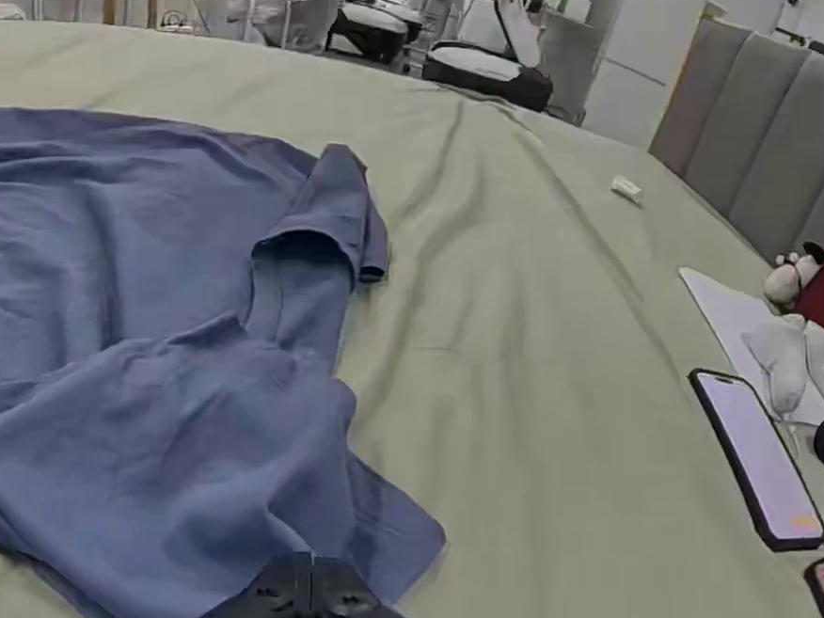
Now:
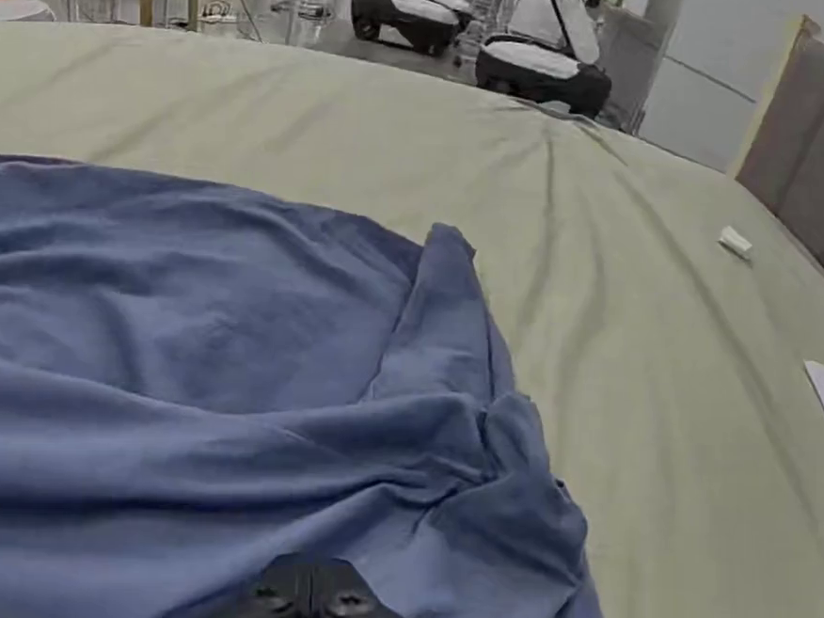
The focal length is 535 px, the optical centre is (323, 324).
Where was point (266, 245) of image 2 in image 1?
[203, 155]
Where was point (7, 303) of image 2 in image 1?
[11, 189]
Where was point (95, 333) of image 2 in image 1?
[76, 207]
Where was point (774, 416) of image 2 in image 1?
[637, 296]
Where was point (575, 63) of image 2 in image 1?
[516, 66]
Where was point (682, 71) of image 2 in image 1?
[619, 70]
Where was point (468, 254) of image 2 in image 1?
[359, 166]
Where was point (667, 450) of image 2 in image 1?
[520, 297]
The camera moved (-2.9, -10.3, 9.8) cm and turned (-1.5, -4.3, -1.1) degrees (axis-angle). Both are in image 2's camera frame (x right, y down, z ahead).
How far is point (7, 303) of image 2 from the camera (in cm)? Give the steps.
Same point in image 1: (11, 189)
Lens distortion: too large to triangulate
Depth by eye ≈ 26.4 cm
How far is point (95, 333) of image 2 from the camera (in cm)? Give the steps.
Same point in image 1: (76, 207)
Lens distortion: too large to triangulate
Depth by eye ≈ 25.7 cm
